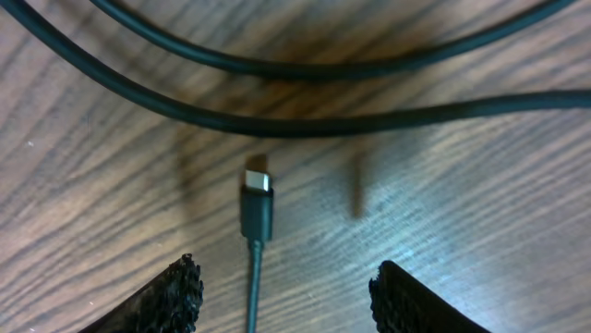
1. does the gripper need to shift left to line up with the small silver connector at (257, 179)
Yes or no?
yes
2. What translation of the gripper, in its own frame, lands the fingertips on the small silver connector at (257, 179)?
left: 1.2 cm, then up: 2.3 cm, then forward: 2.2 cm
